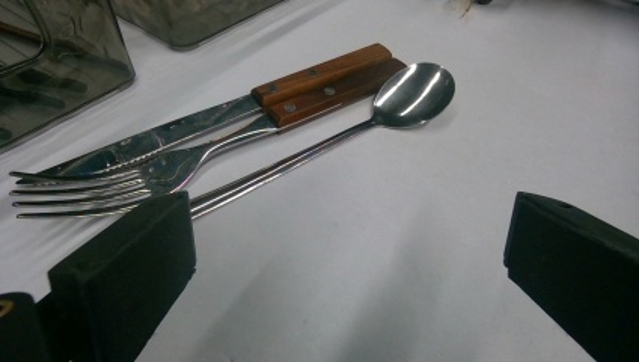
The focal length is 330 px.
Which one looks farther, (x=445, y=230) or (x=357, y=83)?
(x=357, y=83)

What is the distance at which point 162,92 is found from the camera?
179 mm

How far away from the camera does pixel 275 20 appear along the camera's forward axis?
0.783 ft

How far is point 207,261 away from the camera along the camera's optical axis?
0.413ft

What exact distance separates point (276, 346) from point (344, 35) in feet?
0.687

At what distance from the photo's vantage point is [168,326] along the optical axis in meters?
0.111

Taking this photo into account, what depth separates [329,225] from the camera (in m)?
0.143

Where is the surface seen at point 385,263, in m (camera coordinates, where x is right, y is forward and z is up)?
(0.027, 0.135, -0.034)

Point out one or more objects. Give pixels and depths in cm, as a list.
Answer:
- metal spoon (410,86): 18.6 cm
- wooden-handled knife (226,116): 16.9 cm
- wooden-handled fork (174,162): 14.9 cm

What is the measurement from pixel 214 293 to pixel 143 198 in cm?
5.1

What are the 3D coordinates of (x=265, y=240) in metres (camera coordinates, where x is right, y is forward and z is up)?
(-0.022, 0.135, -0.024)

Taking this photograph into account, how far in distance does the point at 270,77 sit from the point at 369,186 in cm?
9.4

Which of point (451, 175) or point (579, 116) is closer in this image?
point (451, 175)

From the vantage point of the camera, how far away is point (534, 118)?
208 millimetres

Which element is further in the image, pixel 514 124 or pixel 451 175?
pixel 514 124

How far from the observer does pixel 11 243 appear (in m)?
0.121

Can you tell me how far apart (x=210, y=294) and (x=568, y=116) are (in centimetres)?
23.9

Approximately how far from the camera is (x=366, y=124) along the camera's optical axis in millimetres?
183
